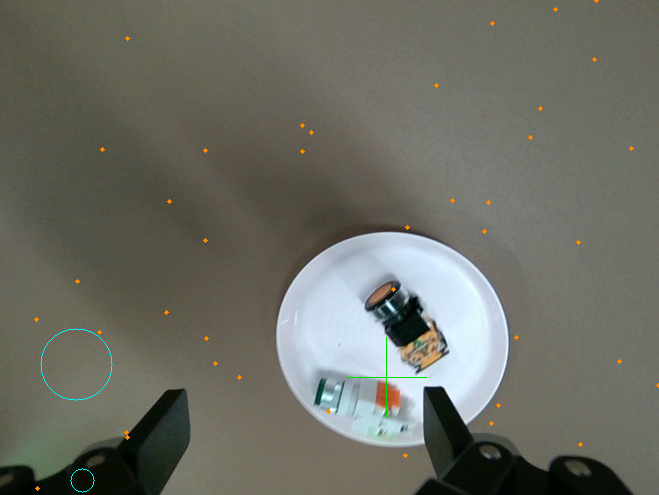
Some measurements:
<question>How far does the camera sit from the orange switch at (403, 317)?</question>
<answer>30.4 cm</answer>
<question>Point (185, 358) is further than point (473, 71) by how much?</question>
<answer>8.4 cm</answer>
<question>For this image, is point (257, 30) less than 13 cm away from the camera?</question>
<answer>no</answer>
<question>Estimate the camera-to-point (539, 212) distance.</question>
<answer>29.9 cm</answer>
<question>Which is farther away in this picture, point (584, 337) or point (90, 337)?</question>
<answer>point (90, 337)</answer>
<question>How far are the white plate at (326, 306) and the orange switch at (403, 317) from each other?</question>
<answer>6.6 cm</answer>
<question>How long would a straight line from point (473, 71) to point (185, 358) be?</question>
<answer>34.2 cm</answer>
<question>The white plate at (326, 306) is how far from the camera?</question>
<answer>33.4 cm</answer>
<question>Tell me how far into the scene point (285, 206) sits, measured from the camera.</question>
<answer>32.8 cm</answer>
